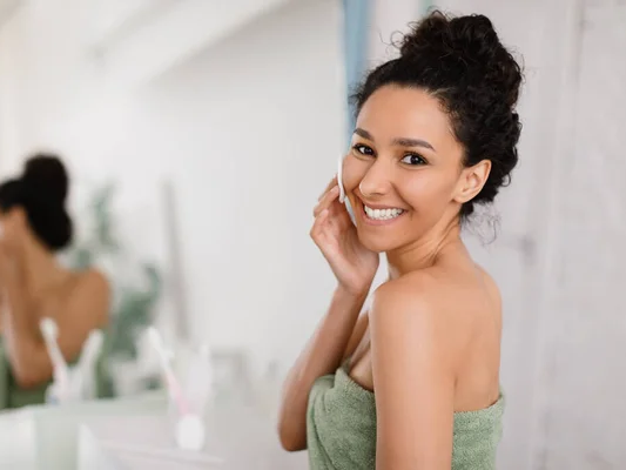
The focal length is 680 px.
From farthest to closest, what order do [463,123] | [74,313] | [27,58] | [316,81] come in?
[27,58] → [74,313] → [316,81] → [463,123]

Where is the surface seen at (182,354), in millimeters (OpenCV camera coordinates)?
(-287, 262, 1492)

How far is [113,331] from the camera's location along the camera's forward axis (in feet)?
6.30

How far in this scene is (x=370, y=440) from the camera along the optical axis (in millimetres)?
694

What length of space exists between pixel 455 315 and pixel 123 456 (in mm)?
625

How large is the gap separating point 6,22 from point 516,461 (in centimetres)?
182

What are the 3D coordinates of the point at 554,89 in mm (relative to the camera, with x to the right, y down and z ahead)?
(335, -201, 949)

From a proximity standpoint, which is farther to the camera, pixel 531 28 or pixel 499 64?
pixel 531 28

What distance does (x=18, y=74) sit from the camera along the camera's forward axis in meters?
2.07

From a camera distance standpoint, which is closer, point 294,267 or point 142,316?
point 294,267

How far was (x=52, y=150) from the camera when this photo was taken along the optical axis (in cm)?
206

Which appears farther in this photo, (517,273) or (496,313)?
(517,273)

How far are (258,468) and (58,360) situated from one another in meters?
0.57

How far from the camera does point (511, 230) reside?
103 centimetres

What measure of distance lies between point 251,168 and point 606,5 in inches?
33.3

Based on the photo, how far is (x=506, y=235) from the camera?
3.39 ft

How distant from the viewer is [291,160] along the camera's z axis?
1.39 m

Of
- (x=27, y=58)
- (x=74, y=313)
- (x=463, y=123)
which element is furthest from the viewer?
(x=27, y=58)

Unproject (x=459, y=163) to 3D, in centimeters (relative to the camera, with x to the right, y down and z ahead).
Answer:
(14, -7, 66)

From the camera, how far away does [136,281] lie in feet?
6.60

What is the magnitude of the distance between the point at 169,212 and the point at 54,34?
649 millimetres

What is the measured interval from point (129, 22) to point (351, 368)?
1331 millimetres

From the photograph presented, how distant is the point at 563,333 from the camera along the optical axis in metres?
1.01
